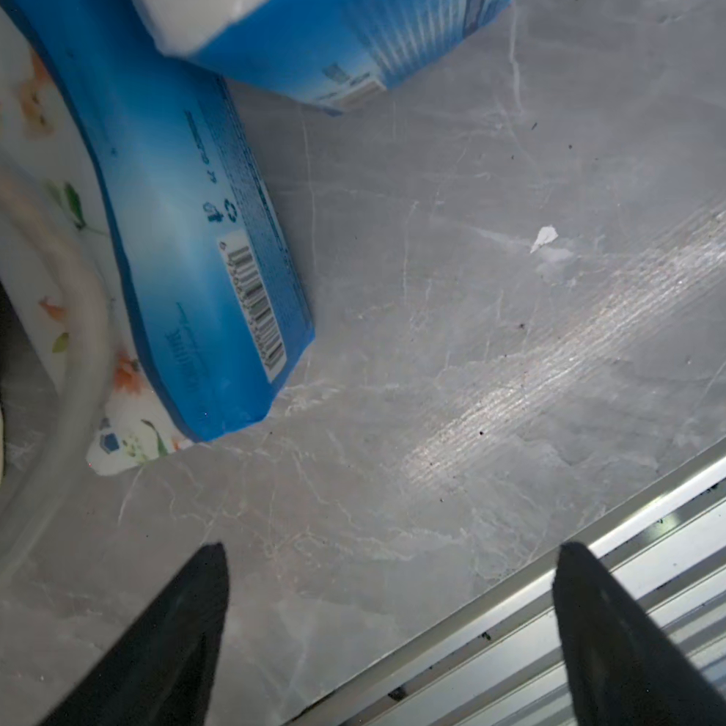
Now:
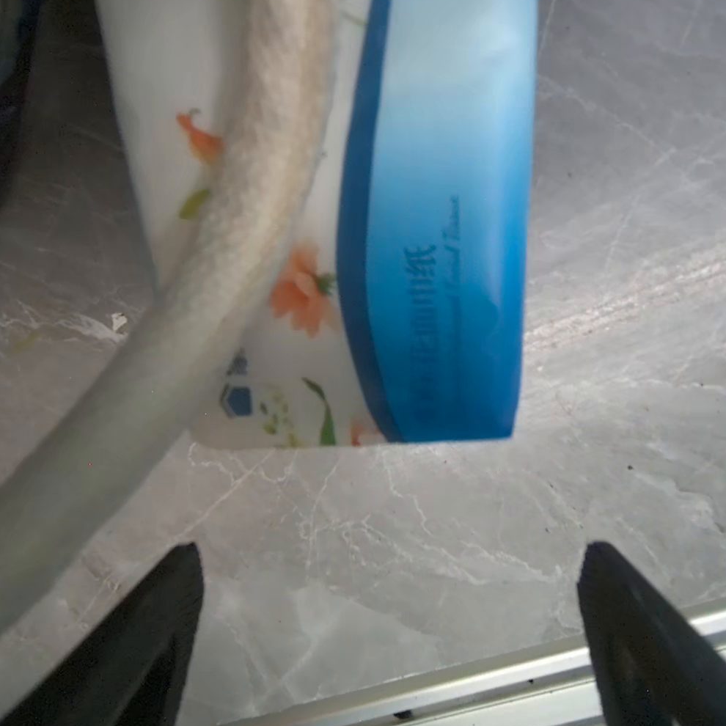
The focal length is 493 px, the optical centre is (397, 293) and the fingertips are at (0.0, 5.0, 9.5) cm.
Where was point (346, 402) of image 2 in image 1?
[165, 426]
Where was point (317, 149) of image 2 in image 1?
[106, 299]
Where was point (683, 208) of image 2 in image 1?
[439, 237]
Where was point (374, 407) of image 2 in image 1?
[178, 424]
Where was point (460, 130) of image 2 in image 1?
[170, 265]
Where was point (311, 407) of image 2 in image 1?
[149, 435]
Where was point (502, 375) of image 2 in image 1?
[239, 387]
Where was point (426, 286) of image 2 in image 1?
[182, 351]
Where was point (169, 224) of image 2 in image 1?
[51, 358]
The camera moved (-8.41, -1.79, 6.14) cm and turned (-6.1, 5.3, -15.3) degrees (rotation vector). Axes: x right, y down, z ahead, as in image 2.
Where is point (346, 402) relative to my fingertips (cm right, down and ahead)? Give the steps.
In image 1: (165, 426)
Lens distortion: small
With the camera's turn undone = (165, 426) rotated by (6.1, -5.3, 15.3) degrees = (90, 303)
Disparity in x = 90 - 346 = -256 px
Pixels from centre = 90 - 397 = -307 px
Depth = (focal length · move right - pixels from centre · move ahead) / disparity = (493 · (-8.41) - (-307) · 6.14) / (-256) = (-4146.13 - (-1884.98)) / (-256) = -2261.15 / (-256) = 8.8 cm
Right of the camera ≈ -0.9 cm
Down from the camera ≈ 1.8 cm
From the fingertips = (right, down, depth) - fingertips = (-0.9, 1.8, 8.8) - (0.0, 5.0, 9.5) = (-0.9, -3.2, -0.7) cm
If I closed now, would that point be between the fingertips? no
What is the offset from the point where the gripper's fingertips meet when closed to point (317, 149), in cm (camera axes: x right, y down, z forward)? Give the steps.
In image 1: (106, 299)
Lens distortion: small
With the camera's turn undone = (106, 299) rotated by (6.1, -5.3, 15.3) degrees = (54, 156)
Disparity in x = 54 - 317 = -263 px
Pixels from centre = 54 - 397 = -343 px
Depth = (focal length · move right - pixels from centre · move ahead) / disparity = (493 · (-8.41) - (-343) · 6.14) / (-263) = (-4146.13 - (-2106.02)) / (-263) = -2040.11 / (-263) = 7.8 cm
Right of the camera ≈ -1.2 cm
Down from the camera ≈ -2.1 cm
From the fingertips = (right, down, depth) - fingertips = (-1.2, -2.1, 7.8) - (0.0, 5.0, 9.5) = (-1.2, -7.1, -1.7) cm
If I closed now, would that point be between the fingertips? no
